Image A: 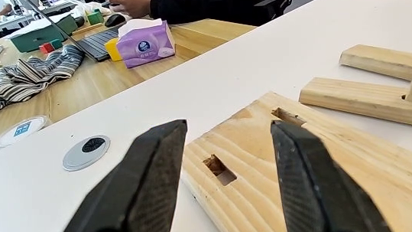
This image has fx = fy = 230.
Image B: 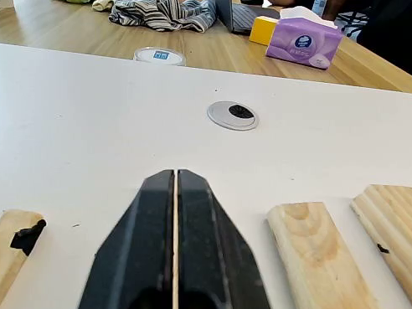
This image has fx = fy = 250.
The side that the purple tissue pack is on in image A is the left.
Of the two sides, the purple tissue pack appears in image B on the right.
